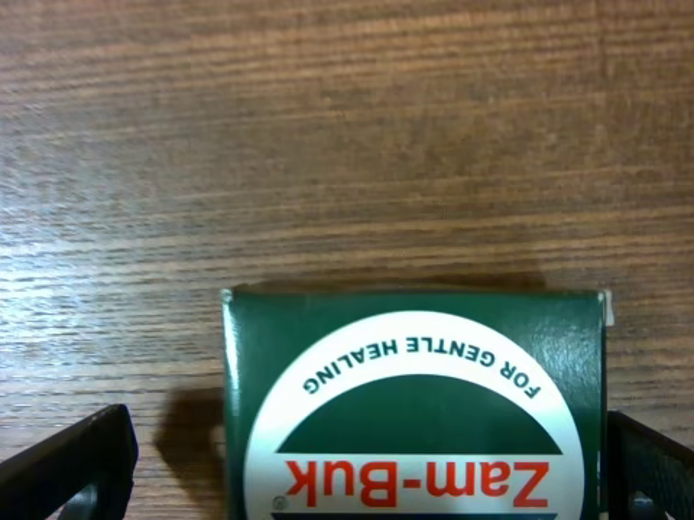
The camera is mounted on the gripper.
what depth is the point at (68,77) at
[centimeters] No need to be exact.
about 11 cm

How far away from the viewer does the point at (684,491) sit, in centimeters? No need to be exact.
about 7 cm

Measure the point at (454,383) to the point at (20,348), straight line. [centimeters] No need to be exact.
about 10 cm

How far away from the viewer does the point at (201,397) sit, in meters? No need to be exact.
about 0.11 m

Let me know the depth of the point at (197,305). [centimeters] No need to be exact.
about 11 cm

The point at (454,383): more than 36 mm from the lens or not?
yes

